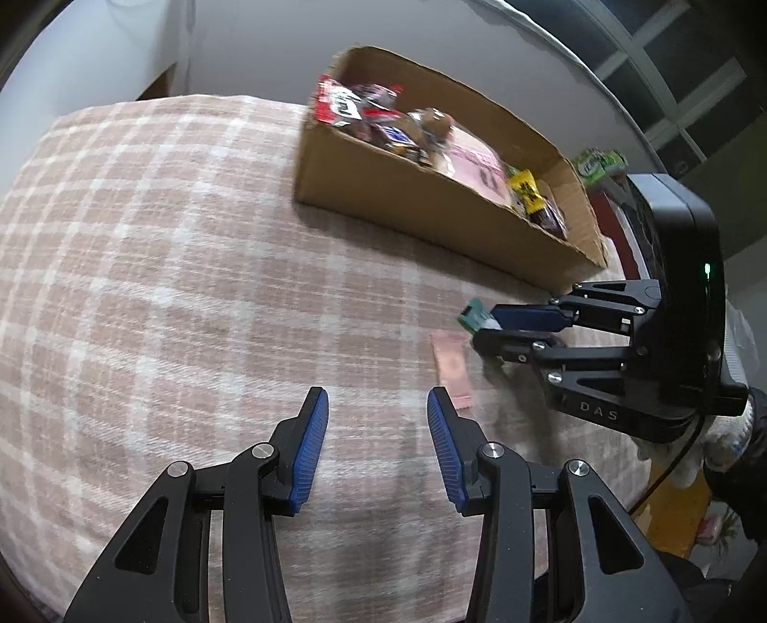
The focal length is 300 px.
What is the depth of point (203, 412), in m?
0.121
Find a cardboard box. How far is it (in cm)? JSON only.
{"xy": [342, 174], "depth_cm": 14.9}
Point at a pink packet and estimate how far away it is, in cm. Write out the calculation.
Position in the image: (446, 342)
Edges: (447, 331), (461, 409)
Apparent size = √((461 − 447)² + (409 − 331)²) = 79 px
Real size ≈ 5.0 cm
Depth = focal length × real size ÷ apparent size = 300 × 5.0 ÷ 79 = 19.0 cm
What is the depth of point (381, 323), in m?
0.173
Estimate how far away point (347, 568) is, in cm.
11.6
